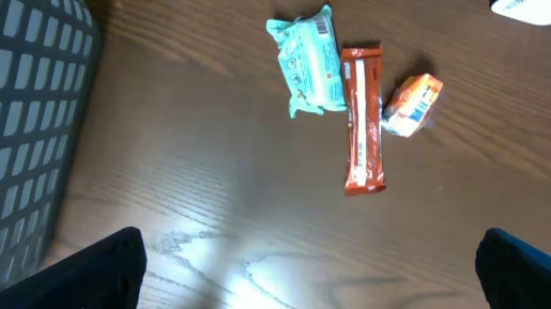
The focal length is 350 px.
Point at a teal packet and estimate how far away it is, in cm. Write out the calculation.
Pixel: (303, 36)
Edge pixels: (280, 66), (338, 57)
Size in pixels = √((338 − 280)² + (66 − 57)²) = 59 px
Real size ≈ 6.8 cm
Distance from the camera = focal length × real size / size in pixels = 350 × 6.8 / 59 = 40.3 cm
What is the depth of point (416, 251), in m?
0.453
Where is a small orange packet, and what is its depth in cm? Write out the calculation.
Pixel: (361, 59)
Edge pixels: (361, 48), (365, 194)
Size in pixels = √((365 − 361)² + (194 − 48)²) = 146 px
Real size ≈ 17.8 cm
Distance from the camera = focal length × real size / size in pixels = 350 × 17.8 / 146 = 42.7 cm
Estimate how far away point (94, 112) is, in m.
0.402
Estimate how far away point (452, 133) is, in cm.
45.1
